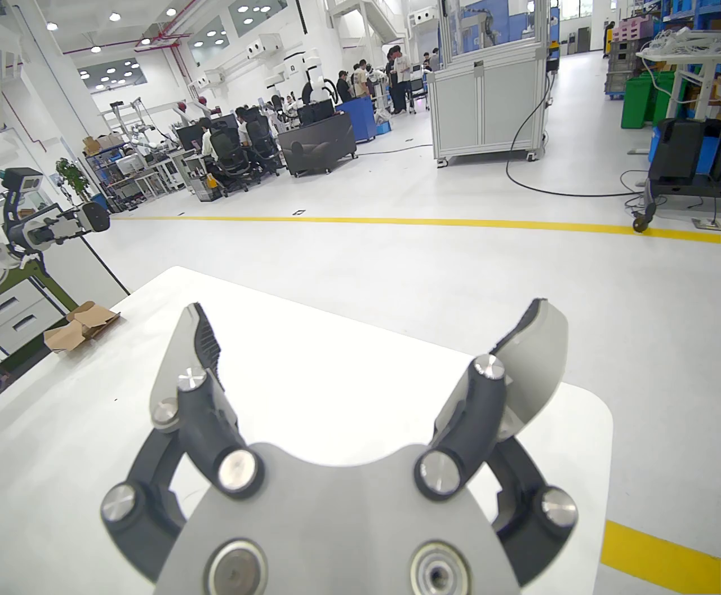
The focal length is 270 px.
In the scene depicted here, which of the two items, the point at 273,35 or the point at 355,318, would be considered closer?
the point at 355,318

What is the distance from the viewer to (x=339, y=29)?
4.499m

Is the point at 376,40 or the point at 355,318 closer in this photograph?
the point at 355,318

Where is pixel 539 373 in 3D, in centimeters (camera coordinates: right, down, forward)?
(5.2, 2.5, 7.2)

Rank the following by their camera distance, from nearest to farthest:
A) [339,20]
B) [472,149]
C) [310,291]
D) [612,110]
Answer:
[310,291], [472,149], [612,110], [339,20]

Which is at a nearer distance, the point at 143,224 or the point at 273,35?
the point at 143,224

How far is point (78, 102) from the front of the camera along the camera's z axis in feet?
12.910

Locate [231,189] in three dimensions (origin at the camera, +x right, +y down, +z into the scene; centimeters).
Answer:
(-170.9, -135.2, 379.5)

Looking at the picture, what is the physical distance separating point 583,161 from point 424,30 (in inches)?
174.09

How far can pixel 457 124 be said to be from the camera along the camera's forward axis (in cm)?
243.1

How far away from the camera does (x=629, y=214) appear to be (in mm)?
1424

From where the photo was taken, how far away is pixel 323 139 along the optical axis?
3.306 meters

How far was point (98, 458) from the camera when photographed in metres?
0.351

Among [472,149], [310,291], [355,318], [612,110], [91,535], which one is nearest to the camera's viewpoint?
[91,535]

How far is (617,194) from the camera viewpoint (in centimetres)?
161.8

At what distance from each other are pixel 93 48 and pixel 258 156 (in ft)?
17.125

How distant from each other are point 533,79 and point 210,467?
2993 millimetres

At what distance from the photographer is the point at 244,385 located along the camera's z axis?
0.392 metres

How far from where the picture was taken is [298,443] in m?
0.304

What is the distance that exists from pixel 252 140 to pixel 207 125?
56.7cm

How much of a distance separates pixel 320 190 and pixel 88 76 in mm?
6426

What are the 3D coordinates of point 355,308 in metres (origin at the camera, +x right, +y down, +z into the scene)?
(0.017, 0.122, 1.398)

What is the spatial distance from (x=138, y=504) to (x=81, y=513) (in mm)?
443
